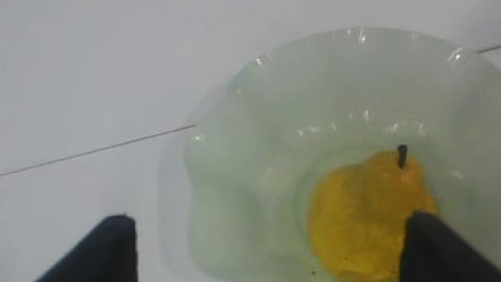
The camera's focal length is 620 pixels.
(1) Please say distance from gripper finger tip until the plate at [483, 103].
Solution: 30.5 centimeters.
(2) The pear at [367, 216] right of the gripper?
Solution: Yes.
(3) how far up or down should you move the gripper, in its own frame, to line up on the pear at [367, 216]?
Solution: Down by 10.3 centimeters.
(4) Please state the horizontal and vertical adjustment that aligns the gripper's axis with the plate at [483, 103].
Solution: Right by 13.8 centimeters and down by 7.2 centimeters.
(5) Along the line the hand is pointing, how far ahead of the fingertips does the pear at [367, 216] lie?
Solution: 18.0 centimeters.
